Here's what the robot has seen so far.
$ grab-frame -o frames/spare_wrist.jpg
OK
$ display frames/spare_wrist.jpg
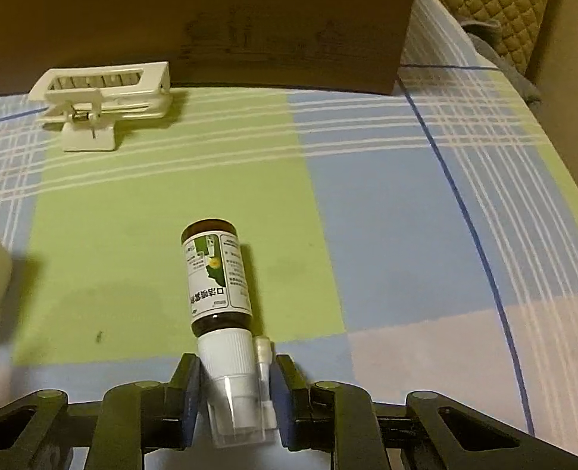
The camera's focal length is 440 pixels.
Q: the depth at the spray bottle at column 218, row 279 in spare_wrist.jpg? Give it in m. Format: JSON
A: {"estimate_m": 0.143}
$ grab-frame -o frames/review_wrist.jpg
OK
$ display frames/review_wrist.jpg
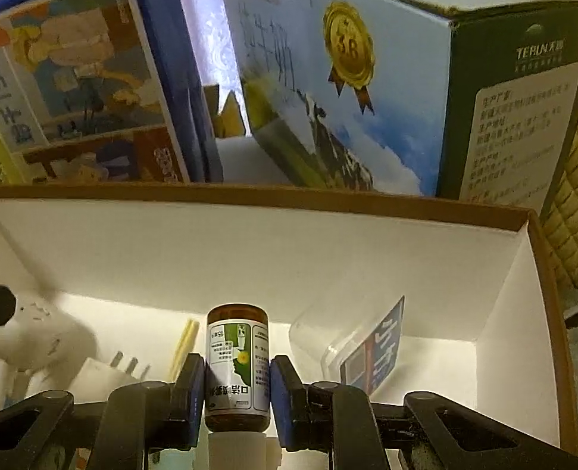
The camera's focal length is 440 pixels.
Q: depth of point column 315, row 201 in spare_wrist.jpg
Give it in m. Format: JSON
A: {"estimate_m": 0.205}
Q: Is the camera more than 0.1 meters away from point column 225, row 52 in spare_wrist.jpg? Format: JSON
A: {"estimate": true}
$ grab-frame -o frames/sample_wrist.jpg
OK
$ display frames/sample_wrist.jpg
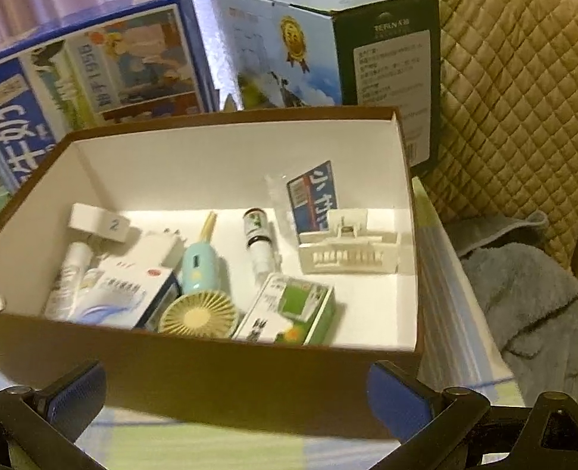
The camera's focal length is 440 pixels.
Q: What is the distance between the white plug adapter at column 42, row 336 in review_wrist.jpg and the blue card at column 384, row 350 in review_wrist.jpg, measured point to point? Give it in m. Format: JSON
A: {"estimate_m": 0.204}
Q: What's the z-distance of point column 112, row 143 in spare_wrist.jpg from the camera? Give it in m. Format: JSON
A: {"estimate_m": 0.218}
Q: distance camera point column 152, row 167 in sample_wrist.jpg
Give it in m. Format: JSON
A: {"estimate_m": 0.426}
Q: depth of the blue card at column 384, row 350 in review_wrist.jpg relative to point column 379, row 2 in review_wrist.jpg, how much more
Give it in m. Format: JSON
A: {"estimate_m": 0.042}
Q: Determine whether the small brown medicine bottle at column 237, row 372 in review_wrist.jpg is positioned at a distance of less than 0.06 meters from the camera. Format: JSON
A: {"estimate": false}
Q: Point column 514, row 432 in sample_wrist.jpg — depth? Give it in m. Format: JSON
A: {"estimate_m": 0.079}
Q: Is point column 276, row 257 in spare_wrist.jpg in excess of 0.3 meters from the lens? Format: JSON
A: {"estimate": false}
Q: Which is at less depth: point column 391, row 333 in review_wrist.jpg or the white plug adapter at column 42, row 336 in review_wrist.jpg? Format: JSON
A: {"estimate": "point column 391, row 333 in review_wrist.jpg"}
